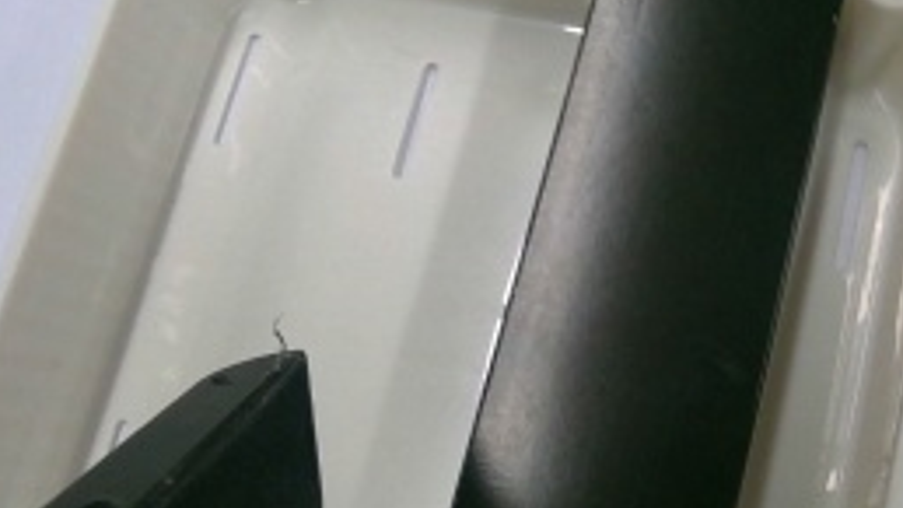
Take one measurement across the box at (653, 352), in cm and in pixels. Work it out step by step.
Actual span: about 4.8 cm
Edges: (504, 316), (759, 378)
Span in the image = sqrt((759 - 504)^2 + (378 - 316)^2) = 262 px
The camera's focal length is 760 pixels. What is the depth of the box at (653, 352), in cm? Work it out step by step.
Distance from the camera = focal length * actual span / span in the image = 760 * 4.8 / 262 = 13.9 cm
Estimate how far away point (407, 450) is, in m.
0.19
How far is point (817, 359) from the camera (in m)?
0.19
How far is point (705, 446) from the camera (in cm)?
13.5
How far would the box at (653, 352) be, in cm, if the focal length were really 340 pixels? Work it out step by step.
Distance from the camera = focal length * actual span / span in the image = 340 * 4.8 / 262 = 6.2 cm
